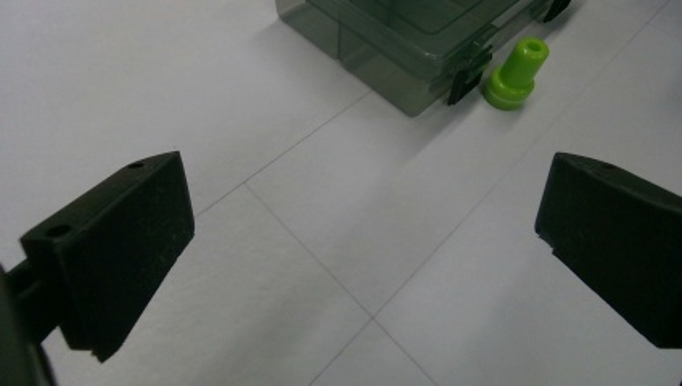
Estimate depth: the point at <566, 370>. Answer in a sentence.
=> The picture puts the point at <566, 370> at a depth of 14.8 cm.
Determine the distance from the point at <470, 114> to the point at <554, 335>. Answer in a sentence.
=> The estimated distance from the point at <554, 335> to the point at <470, 114> is 12.6 cm.
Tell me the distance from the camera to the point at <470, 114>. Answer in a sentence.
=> The distance from the camera to the point at <470, 114> is 21.2 cm.
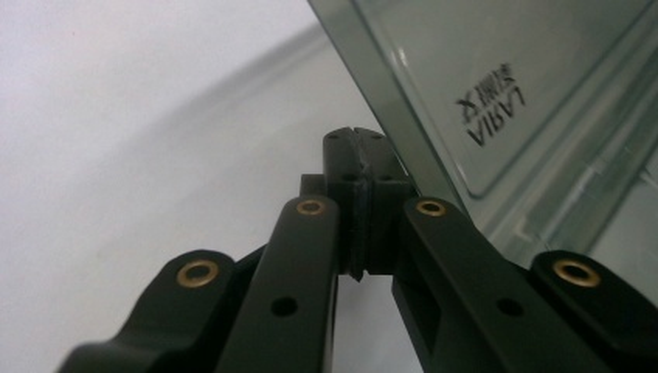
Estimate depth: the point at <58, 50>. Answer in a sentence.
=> The picture puts the point at <58, 50> at a depth of 12.1 cm.
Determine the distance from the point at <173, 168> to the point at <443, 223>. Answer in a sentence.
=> The estimated distance from the point at <443, 223> to the point at <173, 168> is 8.9 cm.
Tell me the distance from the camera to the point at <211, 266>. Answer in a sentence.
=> The distance from the camera to the point at <211, 266> is 6.6 cm.
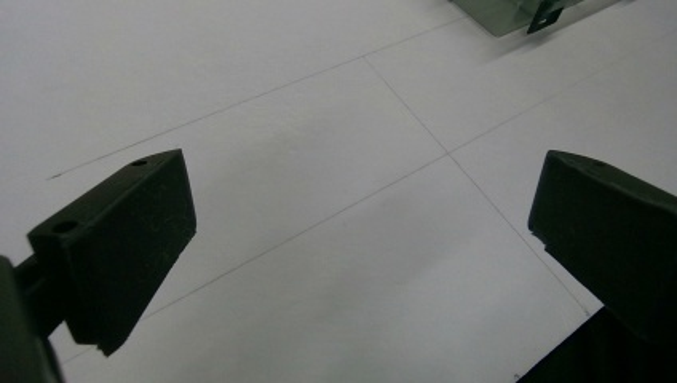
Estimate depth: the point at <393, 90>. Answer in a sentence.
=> The picture puts the point at <393, 90> at a depth of 22.7 cm.
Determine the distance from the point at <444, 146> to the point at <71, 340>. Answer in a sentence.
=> The estimated distance from the point at <71, 340> to the point at <444, 146> is 20.8 cm.
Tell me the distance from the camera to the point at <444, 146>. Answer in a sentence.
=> The distance from the camera to the point at <444, 146> is 20.9 cm.
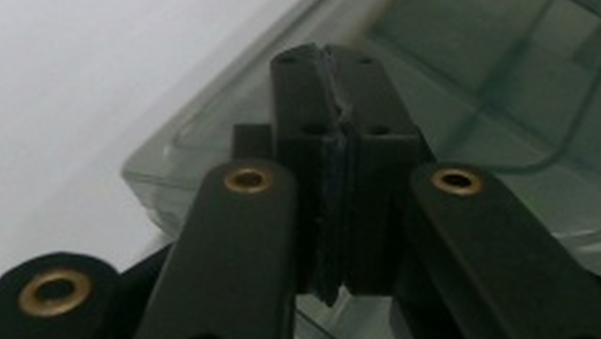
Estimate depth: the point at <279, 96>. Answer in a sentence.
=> The picture puts the point at <279, 96> at a depth of 10.0 cm.
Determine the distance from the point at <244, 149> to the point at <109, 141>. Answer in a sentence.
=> The estimated distance from the point at <109, 141> to the point at <244, 149> is 13.8 cm.
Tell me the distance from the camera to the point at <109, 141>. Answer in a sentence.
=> The distance from the camera to the point at <109, 141> is 21.9 cm.
